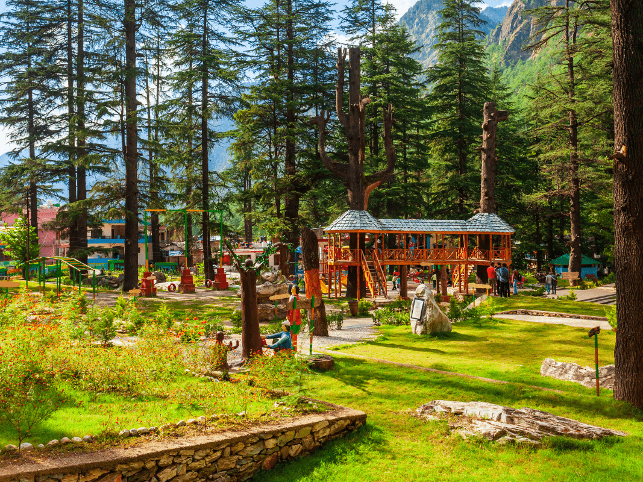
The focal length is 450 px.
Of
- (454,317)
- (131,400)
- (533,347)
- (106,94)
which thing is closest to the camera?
(131,400)

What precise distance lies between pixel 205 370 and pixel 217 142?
25.7 metres

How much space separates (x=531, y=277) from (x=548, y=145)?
31.1ft

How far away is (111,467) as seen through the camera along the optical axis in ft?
15.9

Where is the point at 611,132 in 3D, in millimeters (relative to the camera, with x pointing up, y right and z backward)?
(6794, 18227, -28418)

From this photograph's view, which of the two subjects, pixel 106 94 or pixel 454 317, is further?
pixel 106 94

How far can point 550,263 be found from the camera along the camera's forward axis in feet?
114

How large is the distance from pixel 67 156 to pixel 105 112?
428cm

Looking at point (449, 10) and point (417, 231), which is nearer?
point (417, 231)

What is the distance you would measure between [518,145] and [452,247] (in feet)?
57.6

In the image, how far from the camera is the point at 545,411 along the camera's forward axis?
7149 mm

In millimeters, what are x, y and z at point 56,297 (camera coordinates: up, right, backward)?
(-1739, -8088, -13597)

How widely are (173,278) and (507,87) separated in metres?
36.7

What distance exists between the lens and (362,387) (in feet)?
28.7

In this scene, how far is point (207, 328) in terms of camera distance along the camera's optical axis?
1173 centimetres

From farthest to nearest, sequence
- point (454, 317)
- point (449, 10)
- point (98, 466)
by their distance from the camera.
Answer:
point (449, 10) → point (454, 317) → point (98, 466)

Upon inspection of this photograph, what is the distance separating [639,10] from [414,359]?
7865 millimetres

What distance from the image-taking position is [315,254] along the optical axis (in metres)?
14.1

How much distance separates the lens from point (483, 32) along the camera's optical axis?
35432 millimetres

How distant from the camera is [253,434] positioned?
5.92 metres

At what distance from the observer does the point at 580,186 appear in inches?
1012

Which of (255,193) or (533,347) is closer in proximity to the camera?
(533,347)

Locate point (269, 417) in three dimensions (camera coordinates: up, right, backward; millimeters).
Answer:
(-2553, -761, -6490)
